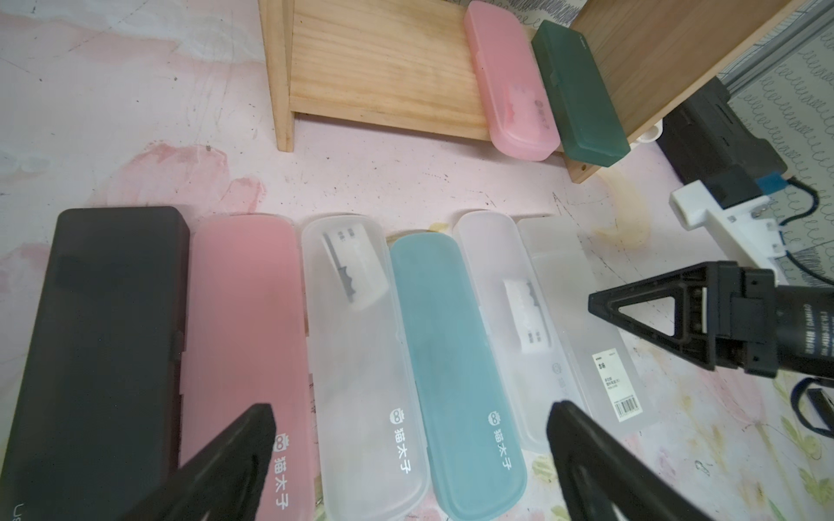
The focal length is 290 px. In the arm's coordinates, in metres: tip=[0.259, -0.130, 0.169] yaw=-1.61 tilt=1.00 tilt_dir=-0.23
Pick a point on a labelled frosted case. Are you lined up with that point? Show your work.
Labelled frosted case: pixel (372, 436)
Spot straight below the gripper: (358, 421)
Offset right in the picture ~ 0.011 m
Offset up in the picture ~ -0.009 m
Picture right, in the arm's axes = (cos(yaw), sin(yaw)) = (cos(-1.61), sin(-1.61)) = (-0.039, -0.999)
Picture up, in the arm's axes = (-sin(yaw), cos(yaw)) = (0.999, -0.039)
Move = offset right * picture right + offset up * picture up = 0.011 * (-0.039, -0.999) + (-0.009) * (0.999, -0.039) = (-0.009, -0.011) m
New position = tip + move = (0.259, -0.130) + (-0.009, -0.011) = (0.250, -0.141) m
Length of the move = sqrt((-0.009)**2 + (-0.011)**2) = 0.014 m
Lined up (within 0.02 m)? 0.014 < 0.02, so yes
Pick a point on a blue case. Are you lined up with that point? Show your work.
Blue case: pixel (476, 460)
Spot straight below the gripper: (358, 421)
Offset right in the picture ~ 0.094 m
Offset up in the picture ~ -0.024 m
Picture right, in the arm's axes = (cos(yaw), sin(yaw)) = (cos(-1.61), sin(-1.61)) = (-0.039, -0.999)
Picture up, in the arm's axes = (-sin(yaw), cos(yaw)) = (0.999, -0.039)
Move = offset right * picture right + offset up * picture up = 0.094 * (-0.039, -0.999) + (-0.024) * (0.999, -0.039) = (-0.028, -0.093) m
New position = tip + move = (0.259, -0.130) + (-0.028, -0.093) = (0.231, -0.223) m
Length of the move = sqrt((-0.028)**2 + (-0.093)**2) = 0.097 m
Lined up (within 0.02 m)? 0.097 >= 0.02, so no
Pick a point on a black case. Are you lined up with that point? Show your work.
Black case: pixel (94, 438)
Spot straight below the gripper: (358, 421)
Offset right in the picture ~ -0.148 m
Offset up in the picture ~ -0.008 m
Picture right, in the arm's axes = (cos(yaw), sin(yaw)) = (cos(-1.61), sin(-1.61)) = (-0.039, -0.999)
Picture up, in the arm's axes = (-sin(yaw), cos(yaw)) = (0.999, -0.039)
Move = offset right * picture right + offset up * picture up = -0.148 * (-0.039, -0.999) + (-0.008) * (0.999, -0.039) = (-0.002, 0.148) m
New position = tip + move = (0.259, -0.130) + (-0.002, 0.148) = (0.257, 0.018) m
Length of the move = sqrt((-0.002)**2 + 0.148**2) = 0.148 m
Lined up (within 0.02 m)? 0.148 >= 0.02, so no
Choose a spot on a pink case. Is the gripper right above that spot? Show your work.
Pink case: pixel (514, 96)
Spot straight below the gripper: (358, 421)
Offset right in the picture ~ 0.129 m
Offset up in the picture ~ 0.281 m
Picture right, in the arm's axes = (cos(yaw), sin(yaw)) = (cos(-1.61), sin(-1.61)) = (-0.039, -0.999)
Picture up, in the arm's axes = (-sin(yaw), cos(yaw)) = (0.999, -0.039)
Move = offset right * picture right + offset up * picture up = 0.129 * (-0.039, -0.999) + 0.281 * (0.999, -0.039) = (0.276, -0.140) m
New position = tip + move = (0.259, -0.130) + (0.276, -0.140) = (0.535, -0.270) m
Length of the move = sqrt(0.276**2 + (-0.140)**2) = 0.309 m
Lined up (within 0.02 m)? 0.309 >= 0.02, so no
